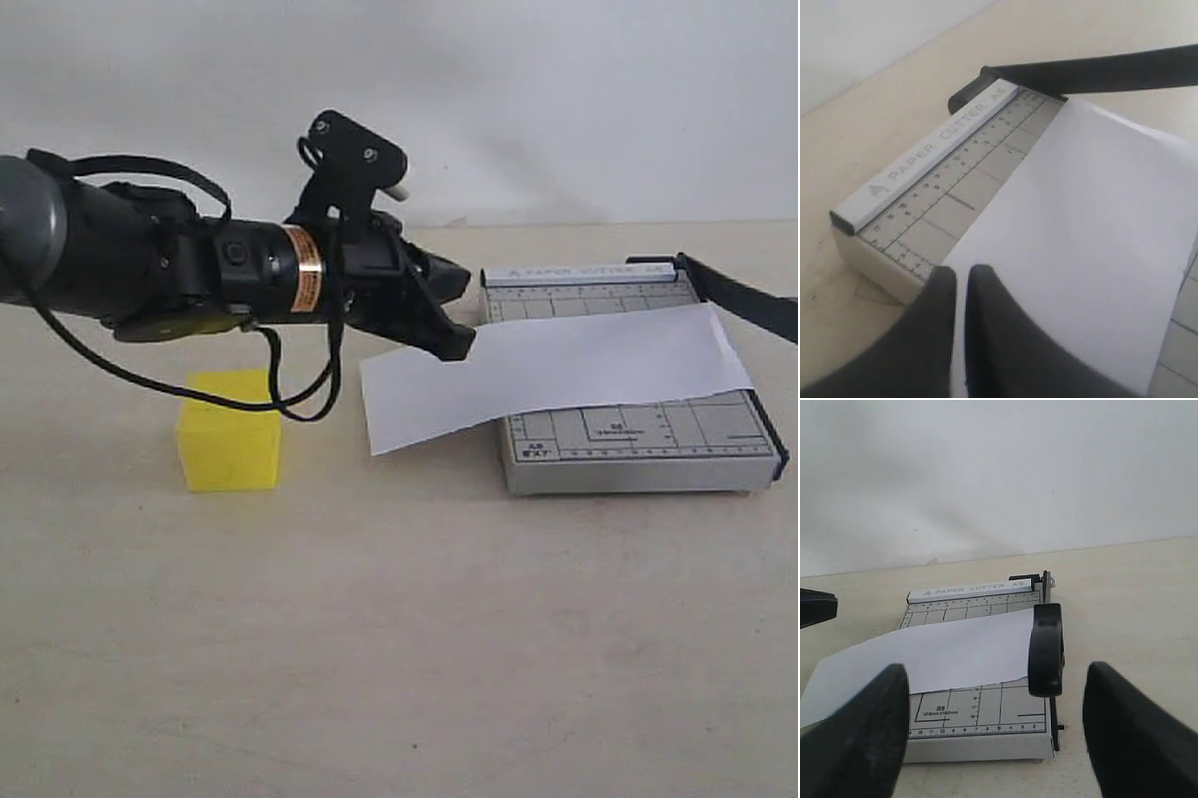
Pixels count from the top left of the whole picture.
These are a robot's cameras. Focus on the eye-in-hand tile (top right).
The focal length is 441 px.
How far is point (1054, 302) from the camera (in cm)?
21.1
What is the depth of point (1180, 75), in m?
0.26
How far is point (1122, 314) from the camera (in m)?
0.20
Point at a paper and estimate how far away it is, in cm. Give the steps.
Position in the image: (1094, 261)
Edges: (955, 245), (1170, 315)
Span in pixels = √((1170 − 955)² + (315 − 245)²) = 226 px
Actual span ≈ 10.8 cm
Depth = focal length × actual span / span in pixels = 441 × 10.8 / 226 = 21.1 cm
